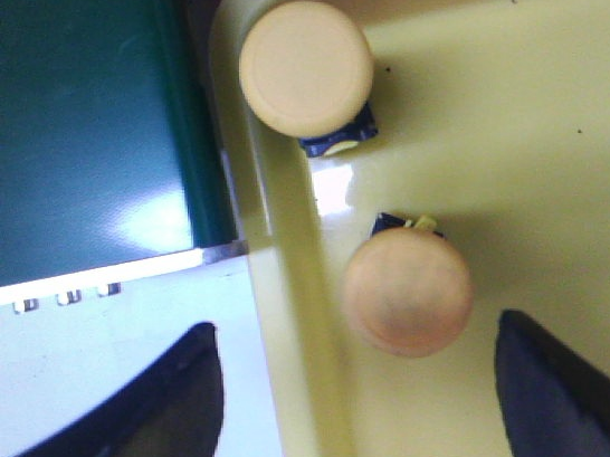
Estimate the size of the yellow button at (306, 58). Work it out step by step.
True size ≈ 3.8 cm
Edge pixels: (306, 1), (306, 136)
Size in the image = 136 − 1 = 135 px
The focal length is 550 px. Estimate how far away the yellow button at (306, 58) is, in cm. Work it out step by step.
Distance from the camera = focal length × true size ÷ size in the image = 550 × 3.8 ÷ 135 = 15.5 cm
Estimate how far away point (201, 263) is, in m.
0.167
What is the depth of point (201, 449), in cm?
9.9
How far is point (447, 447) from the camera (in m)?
0.233
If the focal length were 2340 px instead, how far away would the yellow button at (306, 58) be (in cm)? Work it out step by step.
Distance from the camera = focal length × true size ÷ size in the image = 2340 × 3.8 ÷ 135 = 65.9 cm
